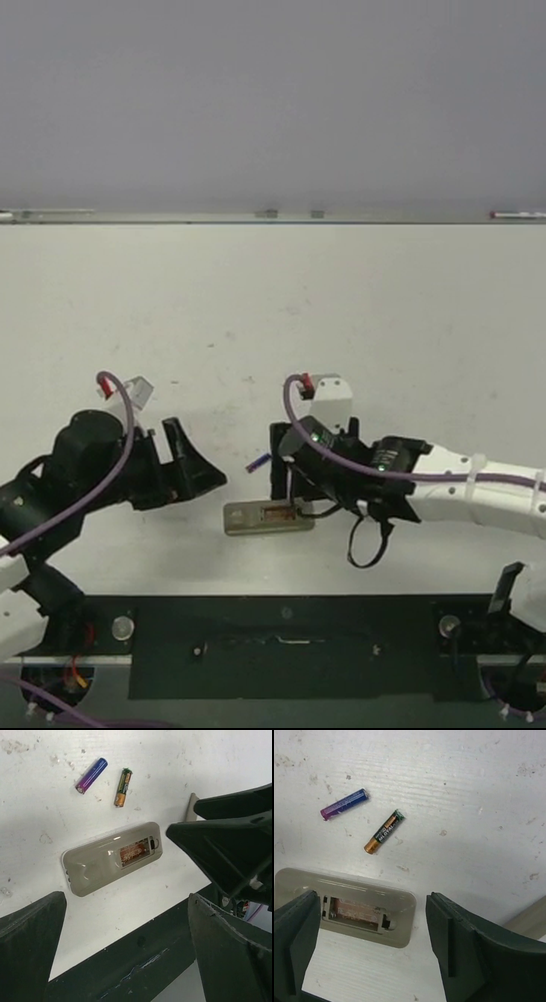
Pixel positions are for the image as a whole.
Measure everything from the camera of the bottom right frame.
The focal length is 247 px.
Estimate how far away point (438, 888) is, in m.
0.210
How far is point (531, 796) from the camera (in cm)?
18.3
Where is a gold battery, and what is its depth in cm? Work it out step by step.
Position in the image: (384, 831)
Endpoints: (367, 852), (400, 813)
Span in pixels = sqrt((400 - 367)^2 + (852 - 813)^2) = 51 px
Actual span: about 4.3 cm
Depth = focal length * actual span / span in pixels = 247 * 4.3 / 51 = 20.8 cm
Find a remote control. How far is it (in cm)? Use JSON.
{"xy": [357, 909], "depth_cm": 21.4}
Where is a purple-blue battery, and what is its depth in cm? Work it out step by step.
Position in the image: (344, 804)
Endpoints: (321, 815), (366, 793)
Span in pixels = sqrt((366 - 321)^2 + (815 - 793)^2) = 50 px
Actual span: about 4.4 cm
Depth = focal length * actual span / span in pixels = 247 * 4.4 / 50 = 21.7 cm
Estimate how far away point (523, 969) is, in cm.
5.3
